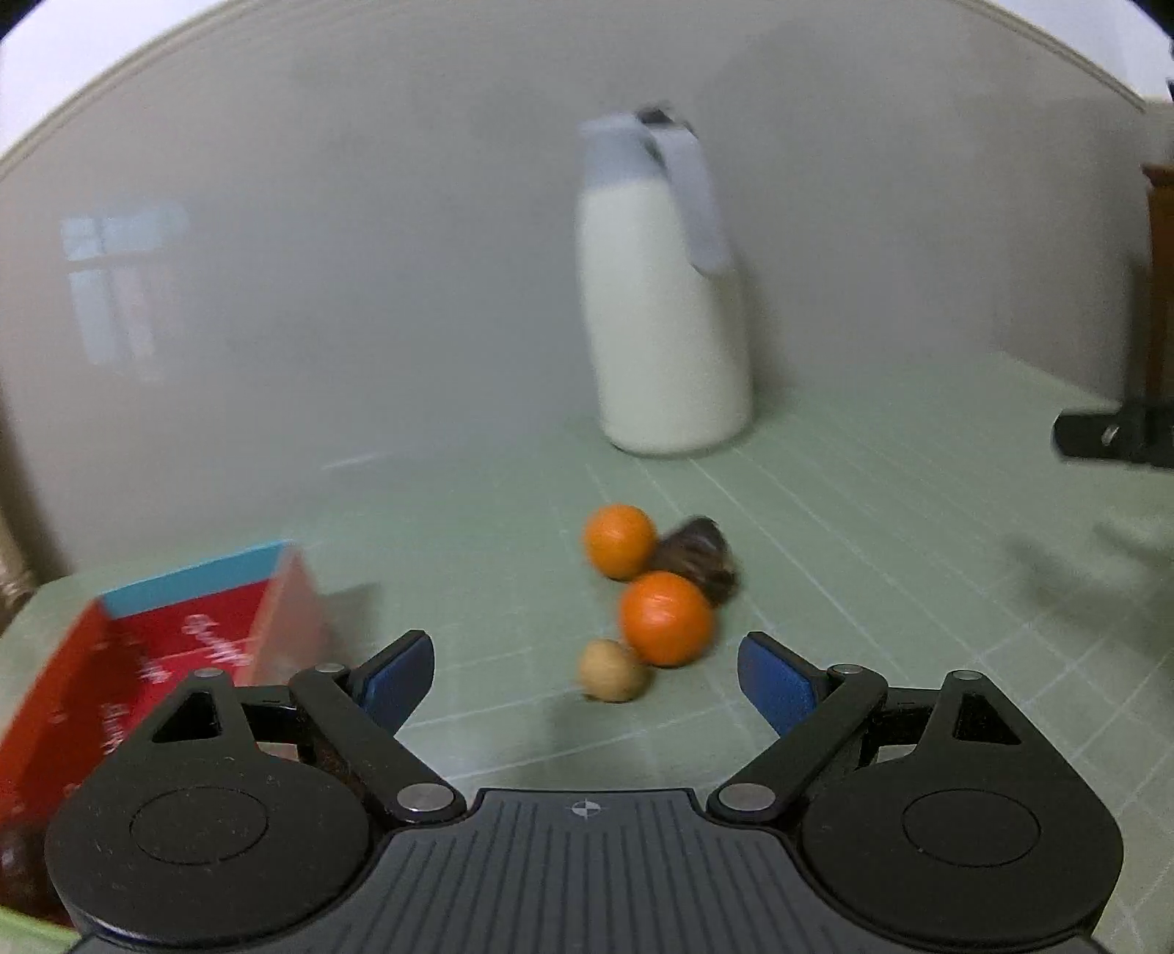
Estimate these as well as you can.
Q1. Before the grasp: does the orange at pixel (666, 617) fit within a 0.8 in grip aperture? Answer yes or no.
A1. no

Q2. Guess how far the small tan round fruit at pixel (613, 674) is from the lens. No need to be exact.
A2. about 8 in

Q3. Give me the range from the camera to the orange at pixel (666, 617). No need to be exact.
A3. about 9 in

